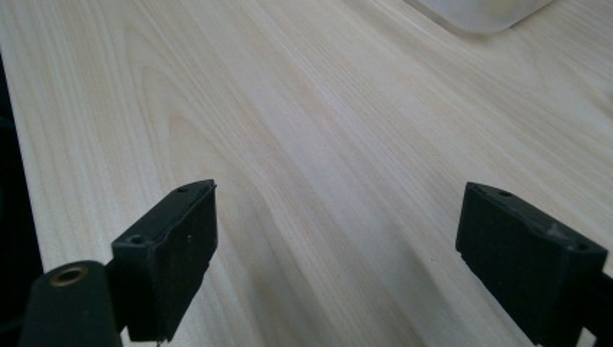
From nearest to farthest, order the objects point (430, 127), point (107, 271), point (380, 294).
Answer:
point (107, 271) < point (380, 294) < point (430, 127)

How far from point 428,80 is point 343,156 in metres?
0.07

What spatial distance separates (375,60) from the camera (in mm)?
171

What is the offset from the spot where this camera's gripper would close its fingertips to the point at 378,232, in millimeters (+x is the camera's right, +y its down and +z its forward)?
(20, 17, 11)

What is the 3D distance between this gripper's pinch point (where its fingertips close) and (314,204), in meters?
0.02

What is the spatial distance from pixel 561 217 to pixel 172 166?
16.4cm

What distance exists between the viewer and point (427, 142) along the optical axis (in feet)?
0.47

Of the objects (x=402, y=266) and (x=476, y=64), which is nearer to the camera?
(x=402, y=266)

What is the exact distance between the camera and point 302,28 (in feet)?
0.61

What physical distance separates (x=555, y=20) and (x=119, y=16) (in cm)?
26.5

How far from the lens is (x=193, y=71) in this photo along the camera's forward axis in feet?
0.56

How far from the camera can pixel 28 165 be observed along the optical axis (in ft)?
0.47

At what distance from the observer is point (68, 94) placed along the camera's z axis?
0.540 feet

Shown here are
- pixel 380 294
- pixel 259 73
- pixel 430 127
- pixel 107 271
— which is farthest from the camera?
pixel 259 73

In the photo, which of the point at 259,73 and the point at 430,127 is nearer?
the point at 430,127

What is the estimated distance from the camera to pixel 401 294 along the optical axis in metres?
0.11

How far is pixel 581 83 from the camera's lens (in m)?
0.16

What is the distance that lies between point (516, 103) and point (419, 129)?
5.3 cm

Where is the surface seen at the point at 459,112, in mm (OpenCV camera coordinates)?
(74, -30, 152)

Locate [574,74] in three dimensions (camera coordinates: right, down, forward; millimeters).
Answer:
(140, -51, 162)

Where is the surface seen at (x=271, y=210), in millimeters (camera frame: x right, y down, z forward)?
(-14, 15, 129)

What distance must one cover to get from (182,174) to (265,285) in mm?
62

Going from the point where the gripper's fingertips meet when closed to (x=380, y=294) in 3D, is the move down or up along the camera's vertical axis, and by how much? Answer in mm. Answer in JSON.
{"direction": "down", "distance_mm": 37}

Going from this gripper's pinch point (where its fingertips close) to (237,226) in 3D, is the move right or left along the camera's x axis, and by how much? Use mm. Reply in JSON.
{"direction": "left", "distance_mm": 36}

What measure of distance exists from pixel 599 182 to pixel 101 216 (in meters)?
0.21

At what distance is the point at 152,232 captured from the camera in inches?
2.55

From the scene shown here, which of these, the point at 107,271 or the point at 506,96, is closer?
the point at 107,271
